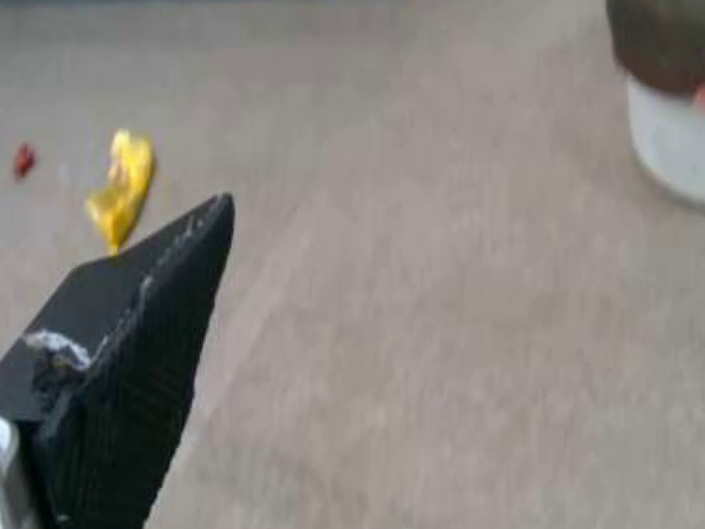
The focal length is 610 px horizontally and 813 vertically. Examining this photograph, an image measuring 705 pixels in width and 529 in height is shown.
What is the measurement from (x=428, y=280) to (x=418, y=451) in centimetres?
15.7

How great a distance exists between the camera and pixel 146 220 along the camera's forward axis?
0.904 m

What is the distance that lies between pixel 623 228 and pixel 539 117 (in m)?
0.185

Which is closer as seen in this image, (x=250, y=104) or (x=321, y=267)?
(x=321, y=267)

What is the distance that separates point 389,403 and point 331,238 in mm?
208

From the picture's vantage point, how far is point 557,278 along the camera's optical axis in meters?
0.597

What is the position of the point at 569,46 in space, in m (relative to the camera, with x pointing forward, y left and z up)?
(0.816, -0.300, 0.224)

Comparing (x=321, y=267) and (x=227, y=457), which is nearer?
(x=227, y=457)

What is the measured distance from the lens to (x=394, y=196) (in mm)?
750

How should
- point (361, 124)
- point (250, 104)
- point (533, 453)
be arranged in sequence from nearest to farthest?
point (533, 453), point (361, 124), point (250, 104)

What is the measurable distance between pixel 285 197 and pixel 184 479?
307 mm

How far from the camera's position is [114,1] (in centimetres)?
148.1

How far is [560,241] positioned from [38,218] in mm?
794

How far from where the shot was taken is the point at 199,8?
51.13 inches

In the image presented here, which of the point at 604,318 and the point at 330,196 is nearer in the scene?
the point at 604,318

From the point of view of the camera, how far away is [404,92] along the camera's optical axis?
0.875m

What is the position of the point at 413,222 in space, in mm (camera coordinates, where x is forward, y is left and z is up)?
(713, -73, 35)

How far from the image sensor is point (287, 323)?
0.684m

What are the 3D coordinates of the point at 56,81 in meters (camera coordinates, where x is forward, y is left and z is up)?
(1.305, 0.590, 0.278)

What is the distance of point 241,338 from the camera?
69.4 cm

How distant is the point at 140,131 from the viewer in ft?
3.482

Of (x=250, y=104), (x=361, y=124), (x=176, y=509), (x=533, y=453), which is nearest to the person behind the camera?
(x=533, y=453)

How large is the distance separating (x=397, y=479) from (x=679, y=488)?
0.735 feet
